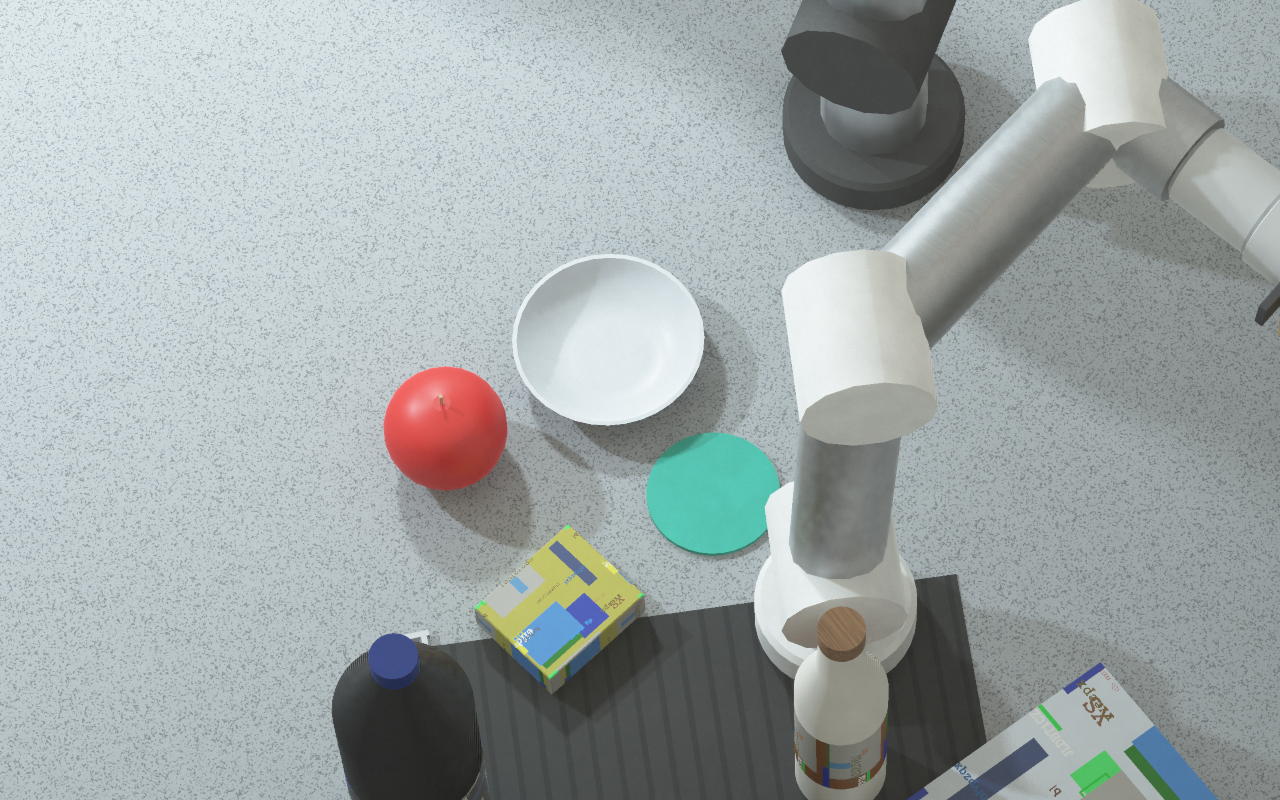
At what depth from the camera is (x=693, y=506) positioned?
11.028ft

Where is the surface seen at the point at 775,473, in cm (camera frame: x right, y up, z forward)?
(9.2, -5.0, 337.0)

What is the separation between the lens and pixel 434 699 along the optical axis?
3.016m

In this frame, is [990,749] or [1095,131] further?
[990,749]

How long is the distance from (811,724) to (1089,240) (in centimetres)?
47.9

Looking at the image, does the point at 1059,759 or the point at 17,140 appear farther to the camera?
the point at 17,140

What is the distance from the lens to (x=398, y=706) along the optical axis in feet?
9.857

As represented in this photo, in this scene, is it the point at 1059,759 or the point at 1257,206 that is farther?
the point at 1059,759

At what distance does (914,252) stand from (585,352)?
489 millimetres

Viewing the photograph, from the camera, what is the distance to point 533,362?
11.159 feet

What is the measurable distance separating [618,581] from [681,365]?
0.173 metres

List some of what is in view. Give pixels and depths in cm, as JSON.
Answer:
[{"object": "bottle", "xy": [840, 713], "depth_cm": 312.8}, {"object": "coaster", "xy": [711, 493], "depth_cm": 336.5}]

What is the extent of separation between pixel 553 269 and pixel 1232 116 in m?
0.488

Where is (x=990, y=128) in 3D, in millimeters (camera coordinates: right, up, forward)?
(246, 190, 3487)

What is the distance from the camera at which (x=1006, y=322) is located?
3.420 meters

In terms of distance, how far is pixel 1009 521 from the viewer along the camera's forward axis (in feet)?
11.001

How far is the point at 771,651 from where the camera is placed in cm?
329.3

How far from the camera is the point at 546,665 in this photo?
3.288 meters
